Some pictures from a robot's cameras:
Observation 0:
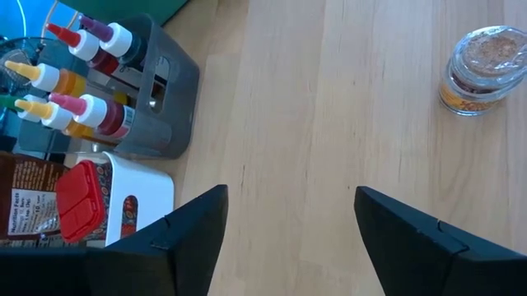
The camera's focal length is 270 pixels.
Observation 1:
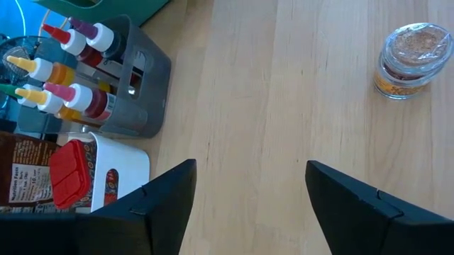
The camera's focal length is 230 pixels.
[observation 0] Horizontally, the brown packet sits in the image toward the left.
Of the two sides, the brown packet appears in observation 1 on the left.
